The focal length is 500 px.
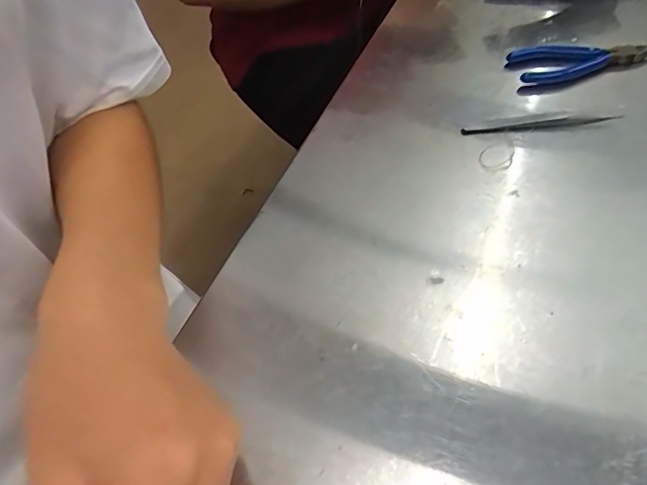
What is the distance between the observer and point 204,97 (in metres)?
1.31

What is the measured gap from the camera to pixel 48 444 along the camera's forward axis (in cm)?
18.7

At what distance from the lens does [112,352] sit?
207 mm

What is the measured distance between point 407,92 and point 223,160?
3.200ft

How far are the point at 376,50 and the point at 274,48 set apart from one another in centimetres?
25.3

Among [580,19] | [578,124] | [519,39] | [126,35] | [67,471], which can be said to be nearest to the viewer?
[67,471]

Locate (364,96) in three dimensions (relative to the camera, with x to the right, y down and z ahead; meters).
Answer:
(0.039, -0.137, 0.466)

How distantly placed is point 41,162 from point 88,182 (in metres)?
0.03

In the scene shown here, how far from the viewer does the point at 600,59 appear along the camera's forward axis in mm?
435

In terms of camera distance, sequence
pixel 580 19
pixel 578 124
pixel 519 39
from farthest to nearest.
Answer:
pixel 519 39 > pixel 580 19 > pixel 578 124

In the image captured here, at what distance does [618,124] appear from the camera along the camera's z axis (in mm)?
399

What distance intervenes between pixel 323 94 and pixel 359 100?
235 mm

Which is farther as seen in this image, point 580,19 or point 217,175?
point 217,175

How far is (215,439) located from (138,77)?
9.80 inches

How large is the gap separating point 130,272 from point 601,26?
515 mm

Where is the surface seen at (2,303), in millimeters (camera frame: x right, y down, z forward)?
(-173, 33, 274)

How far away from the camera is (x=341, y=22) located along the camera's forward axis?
0.65 meters

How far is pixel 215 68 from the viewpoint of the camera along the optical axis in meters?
1.26

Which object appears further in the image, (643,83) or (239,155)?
(239,155)

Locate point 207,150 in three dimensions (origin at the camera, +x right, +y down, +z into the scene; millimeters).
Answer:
(-318, -252, 1375)

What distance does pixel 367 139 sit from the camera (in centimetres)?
43.3

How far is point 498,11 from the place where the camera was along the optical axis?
1.787ft

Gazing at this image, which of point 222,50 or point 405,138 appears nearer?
point 405,138
